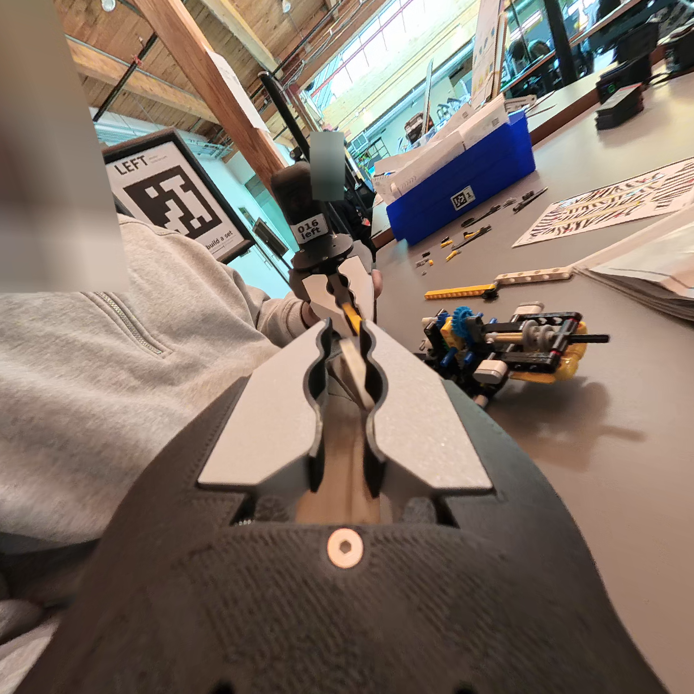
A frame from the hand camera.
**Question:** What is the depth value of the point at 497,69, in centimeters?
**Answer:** The depth is 96.8 cm.

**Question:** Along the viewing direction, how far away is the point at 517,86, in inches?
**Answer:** Its depth is about 139.6 in.

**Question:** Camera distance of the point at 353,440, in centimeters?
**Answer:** 26.8 cm from the camera.

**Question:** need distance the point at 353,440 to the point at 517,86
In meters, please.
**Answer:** roughly 5.057 m

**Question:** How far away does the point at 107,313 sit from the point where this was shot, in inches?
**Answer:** The camera is 10.0 in from the point at 107,313.

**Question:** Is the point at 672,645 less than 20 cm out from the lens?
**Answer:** Yes.

